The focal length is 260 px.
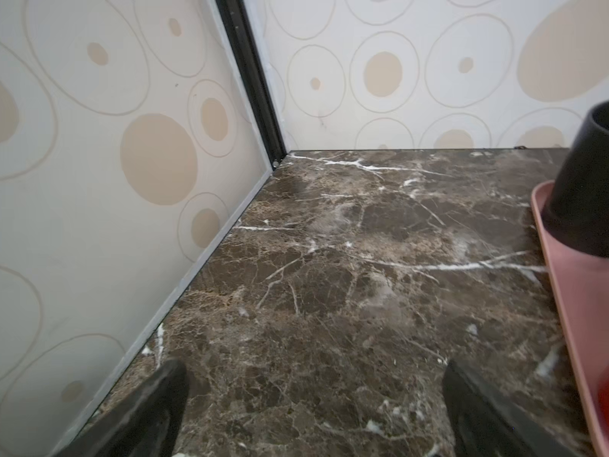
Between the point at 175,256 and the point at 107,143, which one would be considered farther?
the point at 175,256

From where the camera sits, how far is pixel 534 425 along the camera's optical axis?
0.060 meters

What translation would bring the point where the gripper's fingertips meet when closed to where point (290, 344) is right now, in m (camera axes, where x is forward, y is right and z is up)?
(0.134, -0.015, -0.046)

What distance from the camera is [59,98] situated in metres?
0.242

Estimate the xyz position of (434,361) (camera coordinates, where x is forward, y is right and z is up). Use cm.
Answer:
(19.1, 10.0, -9.5)

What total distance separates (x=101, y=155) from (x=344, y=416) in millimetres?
324

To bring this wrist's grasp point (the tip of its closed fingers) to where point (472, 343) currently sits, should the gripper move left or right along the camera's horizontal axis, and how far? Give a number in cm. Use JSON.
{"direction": "right", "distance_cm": 12.8}

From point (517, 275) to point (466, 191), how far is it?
0.120 metres

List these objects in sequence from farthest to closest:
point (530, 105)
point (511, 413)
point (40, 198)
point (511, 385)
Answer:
point (530, 105), point (40, 198), point (511, 385), point (511, 413)

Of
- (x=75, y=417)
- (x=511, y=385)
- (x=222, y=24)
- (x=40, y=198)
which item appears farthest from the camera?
(x=222, y=24)

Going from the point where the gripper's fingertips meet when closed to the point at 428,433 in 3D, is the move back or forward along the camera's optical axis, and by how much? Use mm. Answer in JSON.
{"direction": "forward", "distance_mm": 69}

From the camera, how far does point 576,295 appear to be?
0.630ft

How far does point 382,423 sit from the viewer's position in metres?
0.174

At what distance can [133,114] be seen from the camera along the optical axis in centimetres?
29.9

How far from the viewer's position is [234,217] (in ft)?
1.499

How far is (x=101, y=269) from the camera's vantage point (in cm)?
28.3

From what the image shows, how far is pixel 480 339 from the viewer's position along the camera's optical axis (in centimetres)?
19.3

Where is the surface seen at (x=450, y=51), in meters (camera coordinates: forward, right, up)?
(0.337, 0.199, 0.224)

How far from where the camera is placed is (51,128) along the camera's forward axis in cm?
23.9

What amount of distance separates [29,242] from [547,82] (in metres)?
0.593

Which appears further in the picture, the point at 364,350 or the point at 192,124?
the point at 192,124

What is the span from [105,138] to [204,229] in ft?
0.545

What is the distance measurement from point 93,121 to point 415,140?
1.421 ft

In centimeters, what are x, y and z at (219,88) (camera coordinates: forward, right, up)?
(41.1, -13.3, 20.7)

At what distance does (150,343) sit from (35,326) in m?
0.094

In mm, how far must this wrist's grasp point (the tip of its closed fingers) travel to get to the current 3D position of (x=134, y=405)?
55

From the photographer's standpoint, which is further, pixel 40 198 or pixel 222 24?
pixel 222 24
